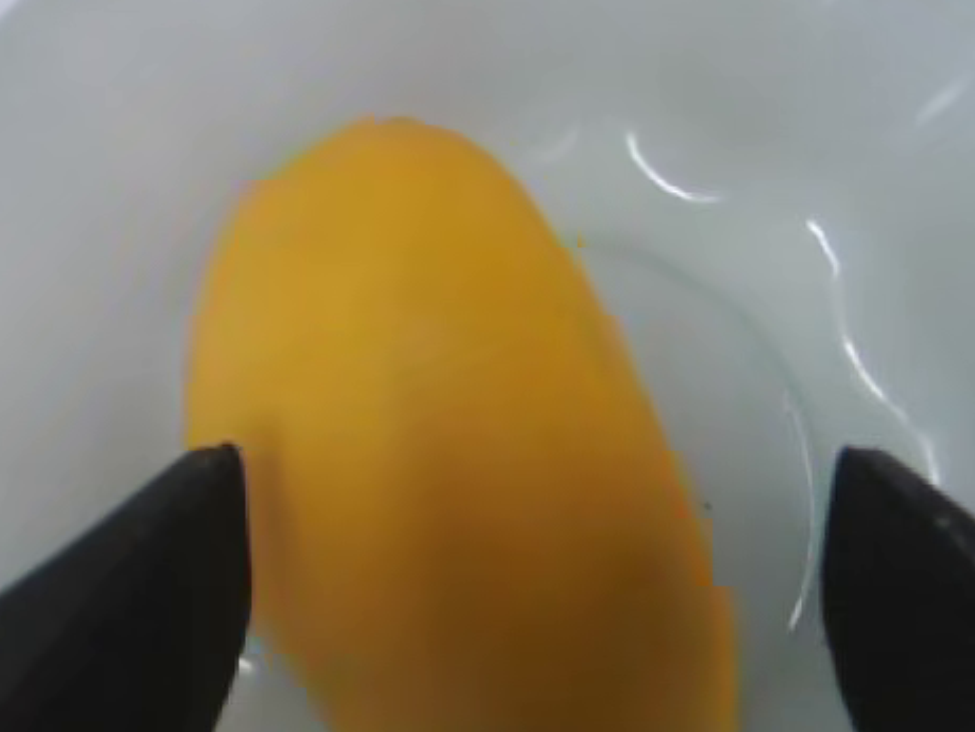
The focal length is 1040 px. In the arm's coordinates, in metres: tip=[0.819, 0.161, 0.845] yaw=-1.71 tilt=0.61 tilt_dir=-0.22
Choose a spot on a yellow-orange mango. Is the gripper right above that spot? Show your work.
Yellow-orange mango: at (447, 472)
Where the gripper would land: (530, 551)
Offset right in the picture ≈ -0.010 m
Offset up in the picture ≈ 0.009 m
Picture right, in the arm's axes = (cos(yaw), sin(yaw)) = (cos(-1.71), sin(-1.71)) = (-0.139, -0.990)
Picture up, in the arm's axes = (-sin(yaw), cos(yaw)) = (0.990, -0.139)
Move = offset right × picture right + offset up × picture up = -0.010 × (-0.139, -0.990) + 0.009 × (0.990, -0.139) = (0.010, 0.009) m
Goal = tip + move = (0.819, 0.161) + (0.010, 0.009) = (0.829, 0.170) m
Distance to move = √(0.010² + 0.009²) = 0.013 m
Lined up (within 0.02 m)? 0.013 < 0.02, so yes
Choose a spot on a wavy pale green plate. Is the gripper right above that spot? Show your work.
Wavy pale green plate: at (891, 92)
Where the gripper would land: (530, 551)
Offset right in the picture ≈ 0.058 m
Offset up in the picture ≈ 0.069 m
Picture right, in the arm's axes = (cos(yaw), sin(yaw)) = (cos(-1.71), sin(-1.71)) = (-0.139, -0.990)
Picture up, in the arm's axes = (-sin(yaw), cos(yaw)) = (0.990, -0.139)
Move = offset right × picture right + offset up × picture up = 0.058 × (-0.139, -0.990) + 0.069 × (0.990, -0.139) = (0.060, -0.067) m
Goal = tip + move = (0.819, 0.161) + (0.060, -0.067) = (0.879, 0.094) m
Distance to move = √(0.060² + (-0.067)²) = 0.090 m
Lined up (within 0.02 m)? 0.090 ≥ 0.02, so no
